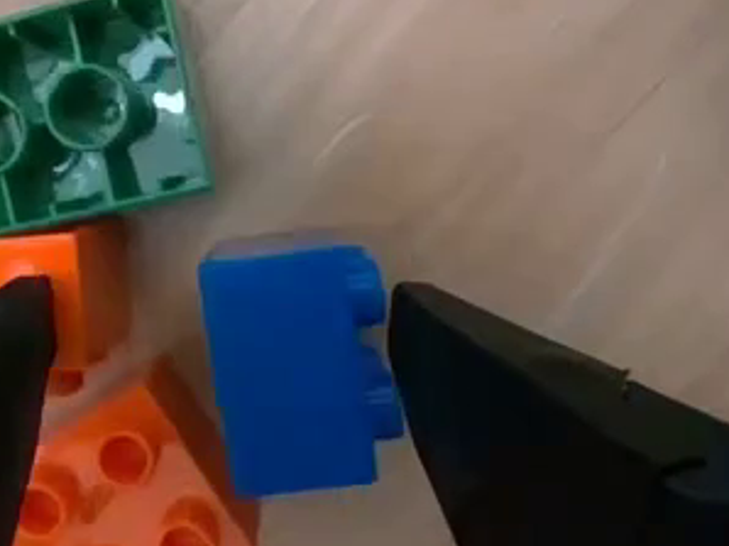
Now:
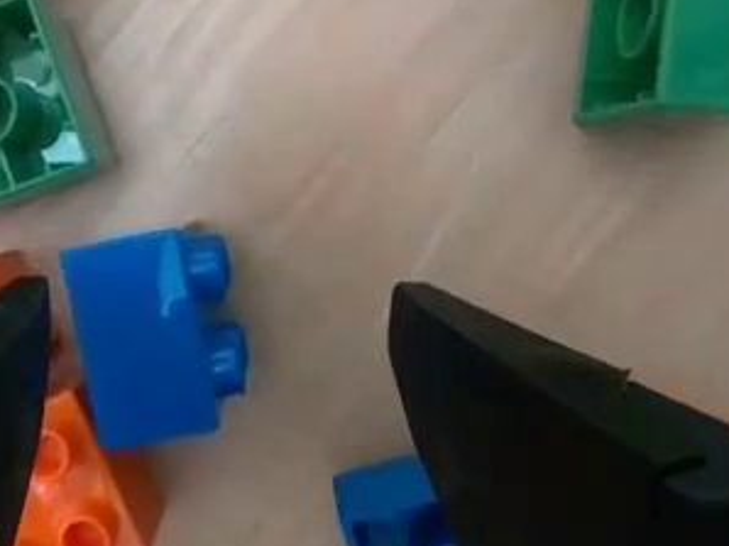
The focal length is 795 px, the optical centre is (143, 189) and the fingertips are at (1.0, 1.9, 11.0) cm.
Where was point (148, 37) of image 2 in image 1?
[279, 12]
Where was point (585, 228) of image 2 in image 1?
out of view
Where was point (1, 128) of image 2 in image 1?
[106, 130]
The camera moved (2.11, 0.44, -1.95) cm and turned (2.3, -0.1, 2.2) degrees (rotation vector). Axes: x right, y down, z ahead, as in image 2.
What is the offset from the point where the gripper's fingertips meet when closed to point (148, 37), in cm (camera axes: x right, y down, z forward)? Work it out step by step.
Same point in image 1: (279, 12)
Lens distortion: small
With the camera's turn undone = (279, 12) rotated by (-2.3, 0.1, -2.2) degrees = (273, 40)
Disparity in x = 273 - 148 = 125 px
Pixels from centre = 273 - 143 = 130 px
Depth = (focal length * move right - pixels from centre * move ahead) / disparity = (795 * 2.11 - 130 * (-1.95)) / 125 = (1677.45 - (-253.5)) / 125 = 1930.95 / 125 = 15.4 cm
Right of the camera = (x - centre x) * depth / focal length = (148 - 143) * 15.4 / 795 = 0.1 cm
Down from the camera = (y - centre y) * depth / focal length = (37 - 189) * 15.4 / 795 = -2.9 cm
From the fingertips = (right, down, depth) - fingertips = (0.1, -2.9, 15.4) - (1.0, 1.9, 11.0) = (-0.9, -4.8, 4.4) cm
Between the fingers? no
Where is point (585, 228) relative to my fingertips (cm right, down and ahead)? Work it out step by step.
Same point in image 1: out of view, so can't triangulate
Estimated depth ≈ 14.2 cm
Right of the camera = (x - centre x) * depth / focal length = (585 - 143) * 14.2 / 795 = 7.9 cm
Down from the camera = (y - centre y) * depth / focal length = (228 - 189) * 14.2 / 795 = 0.7 cm
From the fingertips = (right, down, depth) - fingertips = (7.9, 0.7, 14.2) - (1.0, 1.9, 11.0) = (6.9, -1.2, 3.2) cm
Between the fingers? no
